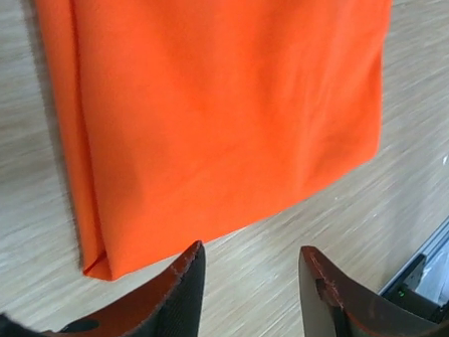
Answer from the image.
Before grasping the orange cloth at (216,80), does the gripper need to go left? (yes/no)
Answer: yes
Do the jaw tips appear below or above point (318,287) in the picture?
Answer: The jaw tips appear above point (318,287) in the picture.
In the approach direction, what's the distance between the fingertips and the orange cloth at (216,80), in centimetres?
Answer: Something like 7.7cm.
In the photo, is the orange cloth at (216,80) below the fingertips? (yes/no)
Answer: No.
